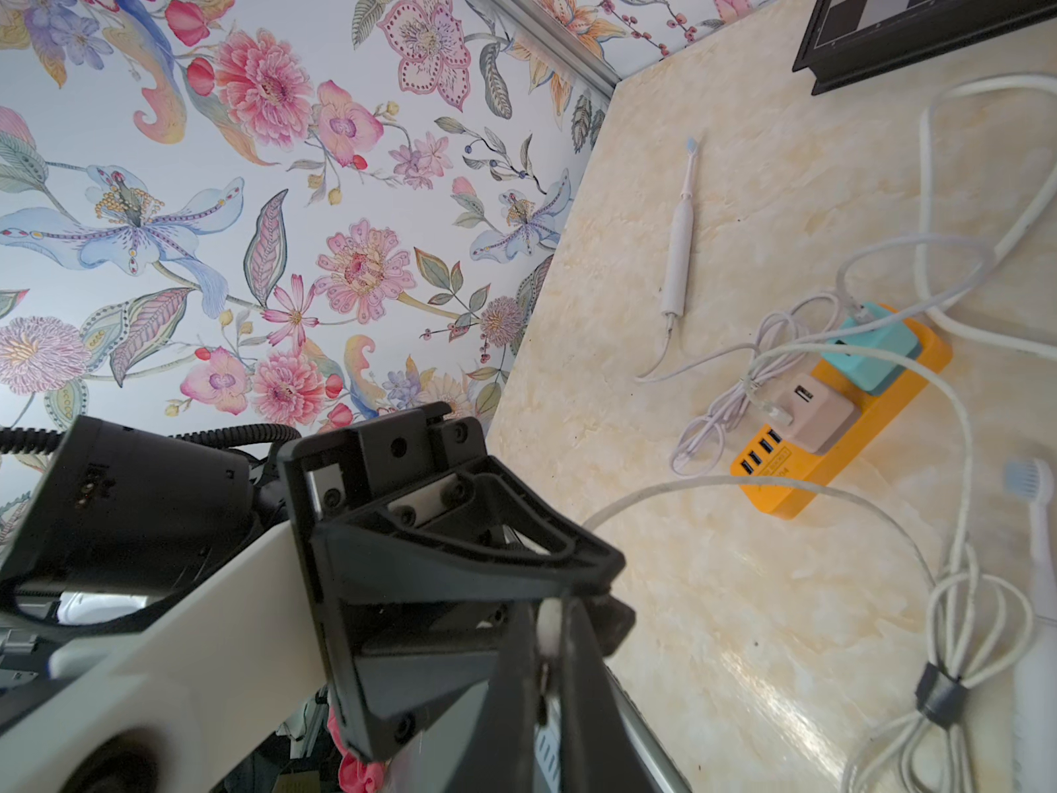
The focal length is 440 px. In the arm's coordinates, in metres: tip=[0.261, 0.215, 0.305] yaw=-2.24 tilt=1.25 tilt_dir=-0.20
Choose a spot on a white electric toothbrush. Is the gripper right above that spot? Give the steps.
White electric toothbrush: pixel (1045, 659)
Where the gripper would land: (978, 661)
Offset right in the picture ≈ 0.028 m
Offset up in the picture ≈ 0.000 m
Picture right, in the arm's axes = (cos(yaw), sin(yaw)) = (cos(-2.24), sin(-2.24)) = (-0.620, -0.784)
Picture up, in the arm's axes = (-sin(yaw), cos(yaw)) = (0.784, -0.620)
Move = offset right × picture right + offset up × picture up = 0.028 × (-0.620, -0.784) + 0.000 × (0.784, -0.620) = (-0.017, -0.022) m
Target = tip + move = (0.261, 0.215) + (-0.017, -0.022) = (0.244, 0.193) m
Length of the move = √((-0.017)² + (-0.022)²) = 0.028 m
Lined up (within 0.02 m)? 0.028 ≥ 0.02, so no
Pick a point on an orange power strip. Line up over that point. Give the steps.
Orange power strip: pixel (860, 434)
Where the gripper would land: (978, 661)
Offset right in the picture ≈ -0.010 m
Offset up in the picture ≈ 0.124 m
Picture right, in the arm's axes = (cos(yaw), sin(yaw)) = (cos(-2.24), sin(-2.24)) = (-0.620, -0.784)
Picture up, in the arm's axes = (-sin(yaw), cos(yaw)) = (0.784, -0.620)
Move = offset right × picture right + offset up × picture up = -0.010 × (-0.620, -0.784) + 0.124 × (0.784, -0.620) = (0.103, -0.069) m
Target = tip + move = (0.261, 0.215) + (0.103, -0.069) = (0.364, 0.146) m
Length of the move = √(0.103² + (-0.069)²) = 0.124 m
Lined up to begin with (within 0.02 m)? 0.124 ≥ 0.02, so no
